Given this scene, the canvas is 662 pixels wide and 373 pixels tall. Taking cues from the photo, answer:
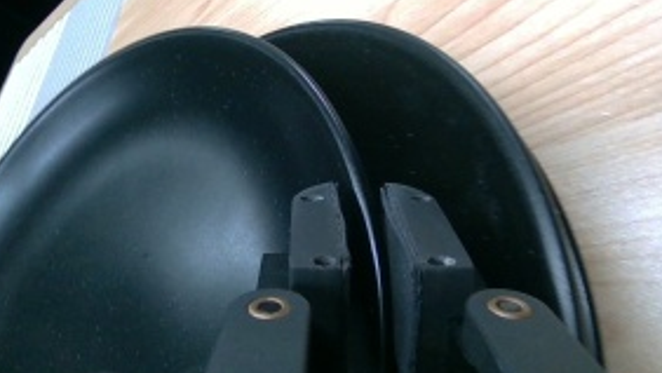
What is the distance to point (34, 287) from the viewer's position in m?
0.204

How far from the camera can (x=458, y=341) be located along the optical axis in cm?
7.1

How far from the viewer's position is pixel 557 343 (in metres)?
0.062

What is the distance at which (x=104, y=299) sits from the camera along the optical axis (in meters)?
0.189

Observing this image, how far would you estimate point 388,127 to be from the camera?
11.9cm

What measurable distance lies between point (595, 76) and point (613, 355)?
0.070m

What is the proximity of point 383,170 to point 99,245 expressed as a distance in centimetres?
13.4

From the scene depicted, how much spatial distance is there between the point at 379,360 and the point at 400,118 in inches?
2.21

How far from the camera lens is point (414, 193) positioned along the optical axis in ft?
0.314

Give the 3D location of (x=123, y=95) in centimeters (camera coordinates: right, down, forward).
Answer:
(-8.3, -3.6, 20.2)

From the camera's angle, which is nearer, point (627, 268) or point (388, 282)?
point (388, 282)

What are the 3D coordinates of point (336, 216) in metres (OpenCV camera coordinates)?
(0.001, 0.005, 0.089)

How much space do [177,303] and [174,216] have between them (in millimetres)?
31

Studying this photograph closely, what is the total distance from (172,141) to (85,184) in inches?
1.97

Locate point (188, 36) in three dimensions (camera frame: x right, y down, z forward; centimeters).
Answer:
(-5.0, -5.2, 17.8)

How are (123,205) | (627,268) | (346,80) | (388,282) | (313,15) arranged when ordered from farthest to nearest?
1. (313,15)
2. (123,205)
3. (346,80)
4. (627,268)
5. (388,282)

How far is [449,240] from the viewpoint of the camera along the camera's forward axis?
80mm

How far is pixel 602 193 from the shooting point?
0.396 ft

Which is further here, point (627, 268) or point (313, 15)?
point (313, 15)

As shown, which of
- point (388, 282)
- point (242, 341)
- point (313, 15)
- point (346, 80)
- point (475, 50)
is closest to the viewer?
point (242, 341)

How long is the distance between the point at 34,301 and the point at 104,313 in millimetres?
39

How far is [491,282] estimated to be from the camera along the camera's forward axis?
87 millimetres

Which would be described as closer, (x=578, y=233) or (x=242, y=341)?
(x=242, y=341)
